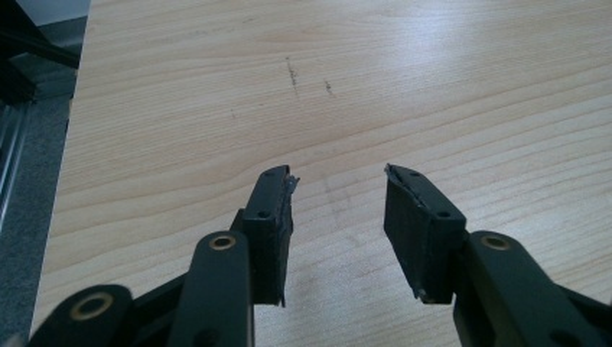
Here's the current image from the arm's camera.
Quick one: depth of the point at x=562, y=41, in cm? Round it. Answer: 21 cm
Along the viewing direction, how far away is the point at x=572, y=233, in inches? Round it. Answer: 6 in
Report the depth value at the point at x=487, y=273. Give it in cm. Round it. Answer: 6 cm
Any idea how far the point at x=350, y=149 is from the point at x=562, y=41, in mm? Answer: 174 mm
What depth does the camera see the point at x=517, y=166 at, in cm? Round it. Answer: 17 cm
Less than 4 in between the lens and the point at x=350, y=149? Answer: no
